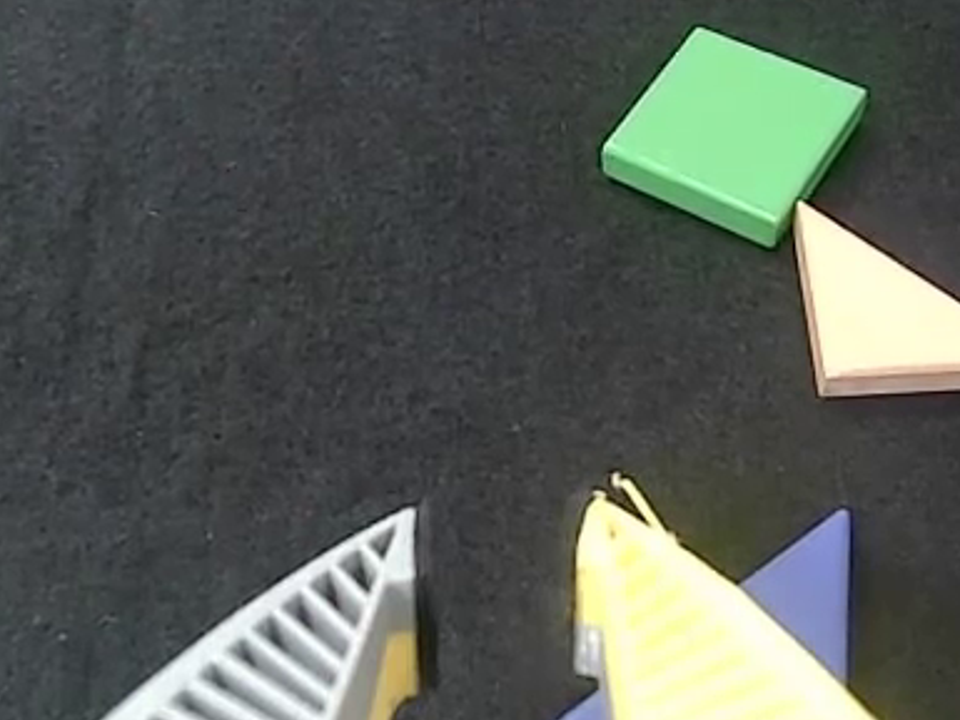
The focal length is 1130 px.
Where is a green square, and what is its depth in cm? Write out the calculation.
Location: (734, 133)
Opposite edges: (645, 92), (824, 172)
Size in pixels = √((824 - 645)² + (172 - 92)²) = 196 px
Real size ≈ 3.6 cm
Distance from the camera = focal length × real size / size in pixels = 1130 × 3.6 / 196 = 20.8 cm
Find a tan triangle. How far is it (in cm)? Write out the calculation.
Location: (891, 332)
Opposite edges: (857, 394), (928, 283)
Size in pixels = √((928 - 857)² + (394 - 283)²) = 132 px
Real size ≈ 2.2 cm
Distance from the camera = focal length × real size / size in pixels = 1130 × 2.2 / 132 = 18.8 cm
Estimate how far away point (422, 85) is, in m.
0.226
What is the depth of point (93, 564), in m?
0.182
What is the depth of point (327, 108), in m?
0.226
